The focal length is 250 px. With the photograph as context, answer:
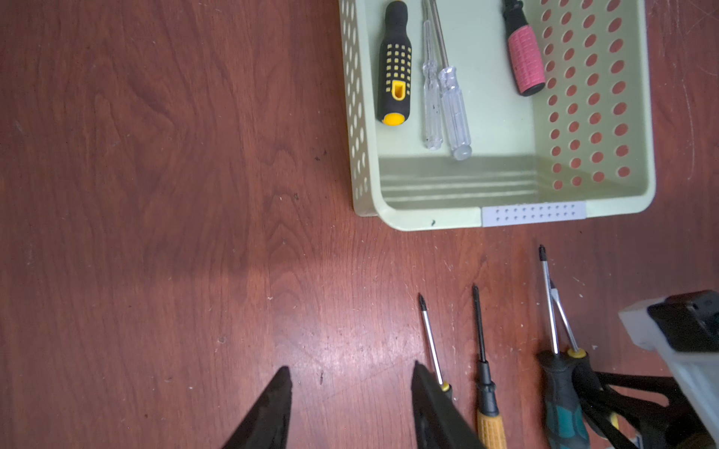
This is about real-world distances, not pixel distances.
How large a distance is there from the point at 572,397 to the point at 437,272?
16.3cm

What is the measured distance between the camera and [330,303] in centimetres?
20.8

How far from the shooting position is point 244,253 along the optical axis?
0.641 ft

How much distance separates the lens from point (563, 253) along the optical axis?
25.9cm

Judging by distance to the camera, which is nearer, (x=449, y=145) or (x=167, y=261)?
(x=167, y=261)

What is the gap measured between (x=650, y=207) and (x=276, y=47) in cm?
42.5

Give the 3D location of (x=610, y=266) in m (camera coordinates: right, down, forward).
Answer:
(0.278, 0.040, 0.273)

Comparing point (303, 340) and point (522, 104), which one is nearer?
point (303, 340)

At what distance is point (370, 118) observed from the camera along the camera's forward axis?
0.134m

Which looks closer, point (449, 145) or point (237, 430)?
point (237, 430)

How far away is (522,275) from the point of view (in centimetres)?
24.9

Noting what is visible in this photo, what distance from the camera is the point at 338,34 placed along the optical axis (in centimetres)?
21.4

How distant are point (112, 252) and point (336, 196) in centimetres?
16.4

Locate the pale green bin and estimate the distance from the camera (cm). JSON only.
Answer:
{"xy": [428, 219], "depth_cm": 13.9}

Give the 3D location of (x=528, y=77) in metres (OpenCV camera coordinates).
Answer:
(0.162, -0.131, 0.235)

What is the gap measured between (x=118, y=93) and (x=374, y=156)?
193mm

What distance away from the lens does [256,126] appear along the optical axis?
199 millimetres

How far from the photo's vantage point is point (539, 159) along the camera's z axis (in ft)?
0.819
